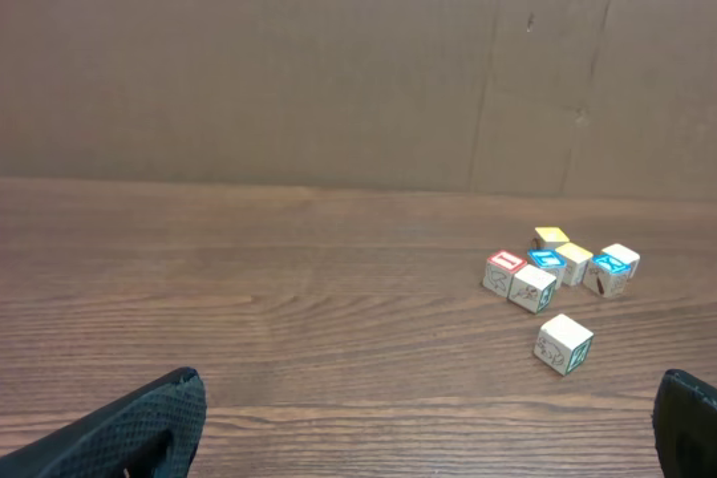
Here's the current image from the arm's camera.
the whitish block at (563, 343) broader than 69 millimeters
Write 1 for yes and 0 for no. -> 0
